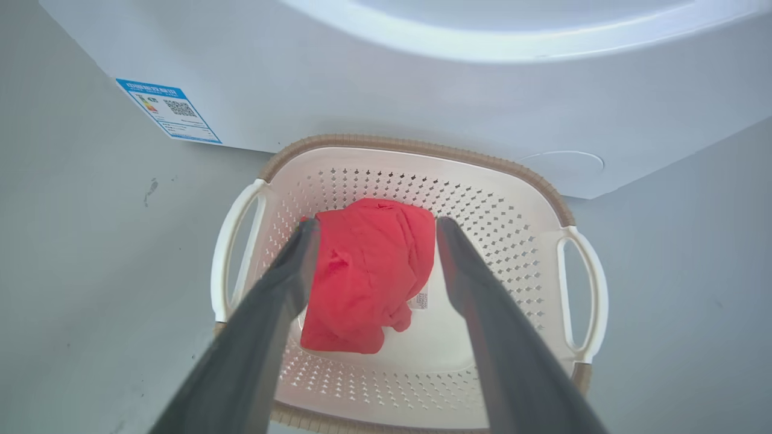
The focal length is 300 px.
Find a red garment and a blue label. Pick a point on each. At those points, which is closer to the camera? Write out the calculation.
Red garment: at (368, 271), depth ≈ 29.0 cm
Blue label: at (169, 112), depth ≈ 33.7 cm
Depths: 29.0 < 33.7
Closer to the camera: red garment
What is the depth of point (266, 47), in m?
0.23
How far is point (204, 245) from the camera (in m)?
0.38
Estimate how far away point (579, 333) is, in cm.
38.2
